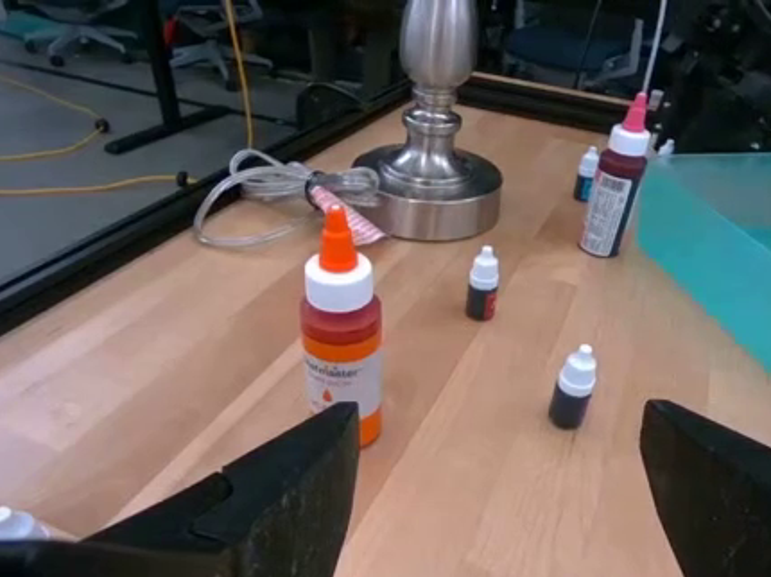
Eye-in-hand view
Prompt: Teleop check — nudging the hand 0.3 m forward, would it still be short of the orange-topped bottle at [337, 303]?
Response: no

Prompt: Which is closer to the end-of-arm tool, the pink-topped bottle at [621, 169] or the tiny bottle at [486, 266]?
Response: the tiny bottle

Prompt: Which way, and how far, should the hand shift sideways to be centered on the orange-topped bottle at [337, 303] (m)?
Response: left by 0.057 m

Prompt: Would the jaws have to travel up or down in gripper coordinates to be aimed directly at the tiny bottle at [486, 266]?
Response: down

